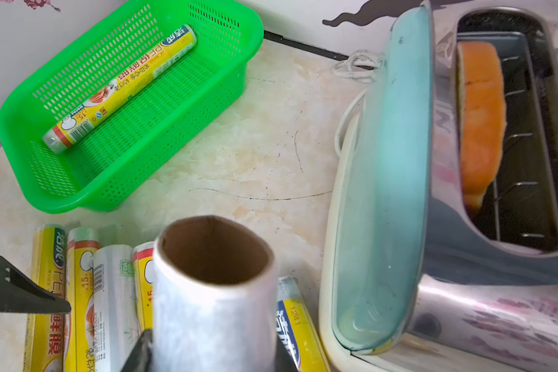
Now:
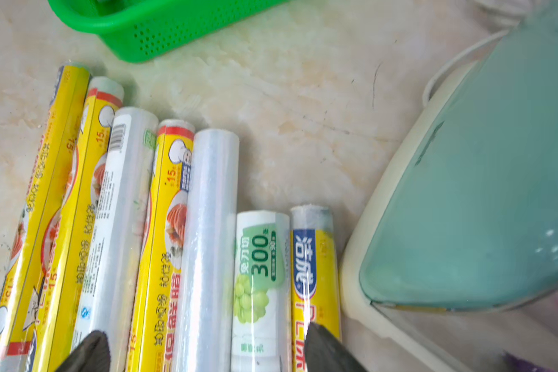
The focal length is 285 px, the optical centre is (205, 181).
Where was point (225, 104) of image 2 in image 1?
[184, 210]
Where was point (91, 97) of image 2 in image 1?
[71, 249]
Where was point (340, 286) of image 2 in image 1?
[323, 346]
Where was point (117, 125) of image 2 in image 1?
[96, 266]
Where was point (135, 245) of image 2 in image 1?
out of view
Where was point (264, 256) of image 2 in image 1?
hidden
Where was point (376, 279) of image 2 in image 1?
[343, 330]
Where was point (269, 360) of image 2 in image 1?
out of view
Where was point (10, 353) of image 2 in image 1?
out of view
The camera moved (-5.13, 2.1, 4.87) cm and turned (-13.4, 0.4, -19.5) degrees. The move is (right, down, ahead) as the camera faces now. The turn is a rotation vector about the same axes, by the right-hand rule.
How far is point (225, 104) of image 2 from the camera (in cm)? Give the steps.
Same point in image 1: (184, 210)
Lens distortion: small
Without the rotation = (184, 210) rotated by (13.4, -0.4, 19.5) degrees = (185, 135)
Disparity in x = 185 - 225 = -40 px
Pixels from centre = 185 - 205 = -20 px
Depth = (focal length * move right - pixels from centre * move ahead) / disparity = (285 * (-5.13) - (-20) * 4.87) / (-40) = (-1462.05 - (-97.4)) / (-40) = -1364.65 / (-40) = 34.1 cm
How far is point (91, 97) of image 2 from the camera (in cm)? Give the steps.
Same point in image 1: (71, 249)
Lens distortion: small, but non-square pixels can throw off triangulation
Depth by eye: about 31.4 cm
